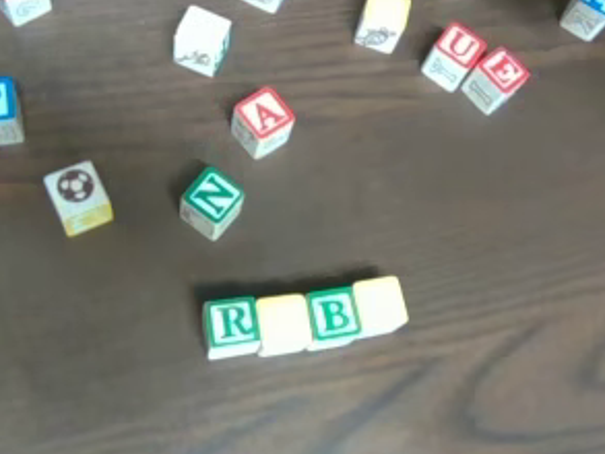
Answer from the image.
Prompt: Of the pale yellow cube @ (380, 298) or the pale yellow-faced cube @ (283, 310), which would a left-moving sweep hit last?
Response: The pale yellow-faced cube

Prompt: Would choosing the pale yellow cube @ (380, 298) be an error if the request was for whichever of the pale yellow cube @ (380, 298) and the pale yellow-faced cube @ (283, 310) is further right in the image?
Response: No

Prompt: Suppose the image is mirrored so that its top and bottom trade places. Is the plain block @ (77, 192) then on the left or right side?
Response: Left

